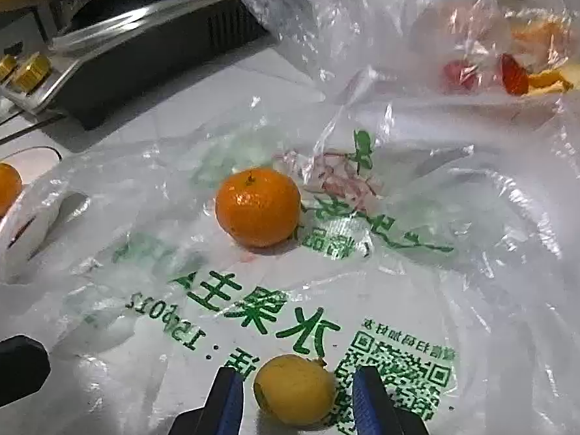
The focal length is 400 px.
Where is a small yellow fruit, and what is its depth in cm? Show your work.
Position in the image: (296, 390)
Edge pixels: (252, 381), (335, 399)
Span in the image = sqrt((335 - 252)^2 + (399 - 381)^2) = 85 px
Actual span: about 2.9 cm
Distance from the camera = focal length * actual span / span in the image = 400 * 2.9 / 85 = 13.6 cm
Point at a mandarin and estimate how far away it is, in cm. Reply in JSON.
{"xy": [257, 206], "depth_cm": 17.7}
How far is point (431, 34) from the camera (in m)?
0.229
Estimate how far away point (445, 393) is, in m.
0.137
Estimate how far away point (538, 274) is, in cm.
14.6
